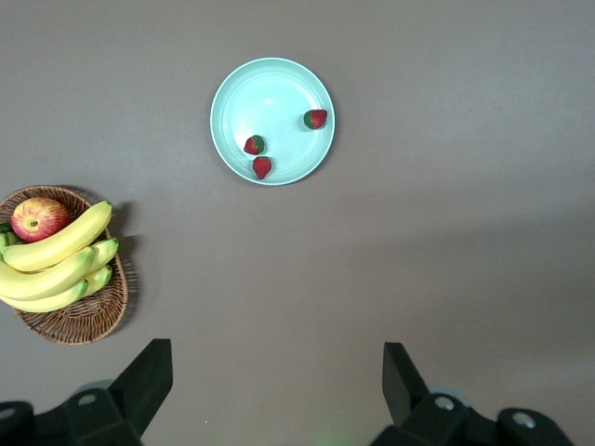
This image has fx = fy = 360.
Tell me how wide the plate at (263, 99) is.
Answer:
20 centimeters
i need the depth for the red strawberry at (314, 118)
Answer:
56 centimeters
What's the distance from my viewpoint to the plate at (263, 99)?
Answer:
59 centimeters
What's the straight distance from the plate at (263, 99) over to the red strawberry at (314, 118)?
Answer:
9 centimeters
